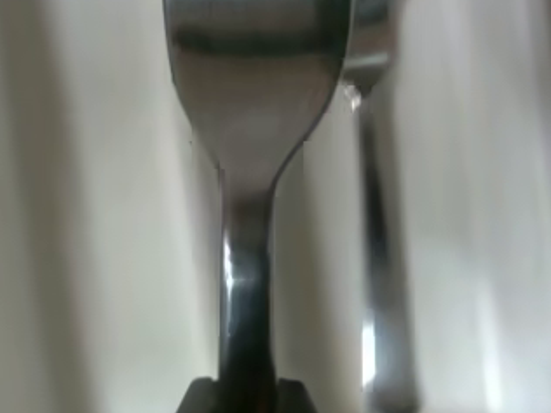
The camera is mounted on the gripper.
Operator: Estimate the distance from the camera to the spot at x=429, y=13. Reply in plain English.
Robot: From the lens, the spot at x=429, y=13 is about 20.8 cm away.
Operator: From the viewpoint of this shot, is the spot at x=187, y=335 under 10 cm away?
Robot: No.
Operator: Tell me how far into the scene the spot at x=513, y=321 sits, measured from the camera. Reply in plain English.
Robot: From where the picture was taken, the spot at x=513, y=321 is about 20.7 cm away.
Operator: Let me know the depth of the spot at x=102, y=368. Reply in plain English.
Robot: The distance between the lens and the spot at x=102, y=368 is 23.5 cm.
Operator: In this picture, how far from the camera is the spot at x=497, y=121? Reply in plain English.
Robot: The camera sees the spot at x=497, y=121 at a depth of 20.5 cm.
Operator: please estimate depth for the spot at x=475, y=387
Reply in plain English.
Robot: The camera sees the spot at x=475, y=387 at a depth of 21.2 cm.
